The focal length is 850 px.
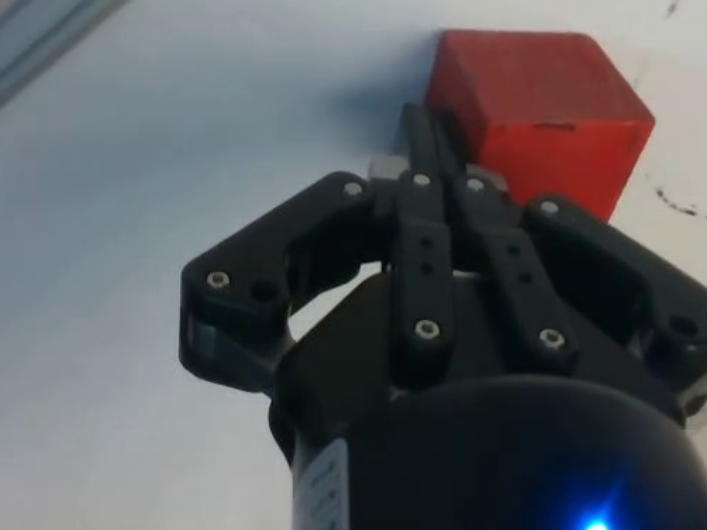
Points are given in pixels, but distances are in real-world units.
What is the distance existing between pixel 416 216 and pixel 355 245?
0.82 inches

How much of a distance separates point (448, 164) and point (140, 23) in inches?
3.98

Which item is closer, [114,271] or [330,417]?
[330,417]

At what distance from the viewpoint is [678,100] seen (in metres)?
0.302

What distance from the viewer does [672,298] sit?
0.168m

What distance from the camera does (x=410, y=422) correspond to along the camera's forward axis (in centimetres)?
12.0

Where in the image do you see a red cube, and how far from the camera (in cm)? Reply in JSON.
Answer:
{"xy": [540, 114], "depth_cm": 23.6}

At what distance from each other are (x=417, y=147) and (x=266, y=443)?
0.240 meters

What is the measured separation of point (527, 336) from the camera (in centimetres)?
14.3

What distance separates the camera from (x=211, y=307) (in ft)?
0.510

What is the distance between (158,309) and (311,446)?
0.216 meters

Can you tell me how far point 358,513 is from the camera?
11.2cm

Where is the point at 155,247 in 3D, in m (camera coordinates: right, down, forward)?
(-0.072, -0.006, 0.310)

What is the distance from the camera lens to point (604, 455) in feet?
0.374

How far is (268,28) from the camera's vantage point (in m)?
0.253

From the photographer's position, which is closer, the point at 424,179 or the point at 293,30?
the point at 424,179

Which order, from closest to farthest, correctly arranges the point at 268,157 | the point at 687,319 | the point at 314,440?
the point at 314,440 < the point at 687,319 < the point at 268,157

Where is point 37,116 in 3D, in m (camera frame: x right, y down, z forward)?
(-0.097, -0.046, 0.261)
